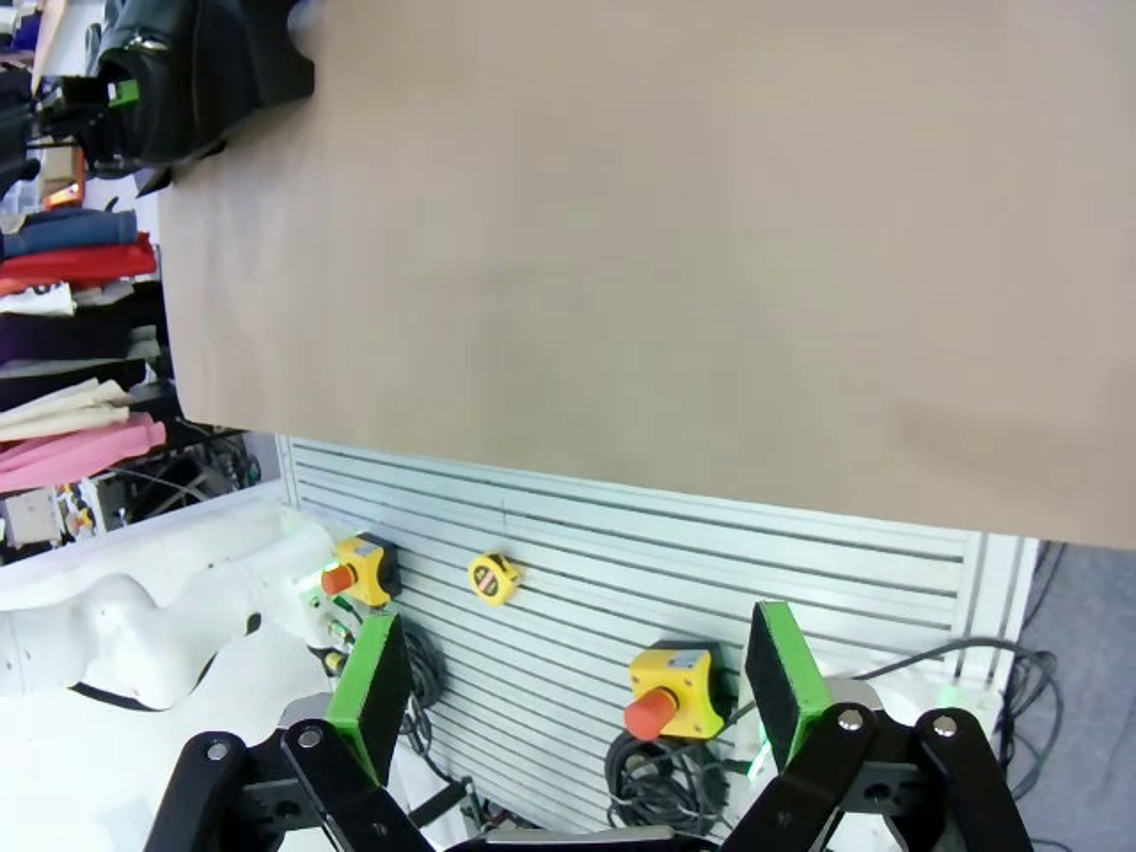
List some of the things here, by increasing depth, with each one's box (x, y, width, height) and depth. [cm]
- yellow tape measure: [469, 554, 51, 51], 73.0 cm
- blue folded jeans: [2, 208, 136, 49], 129.9 cm
- red folded cloth: [0, 233, 156, 62], 135.0 cm
- pink folded cloth: [0, 414, 167, 78], 137.4 cm
- cream folded cloth: [0, 378, 131, 64], 145.8 cm

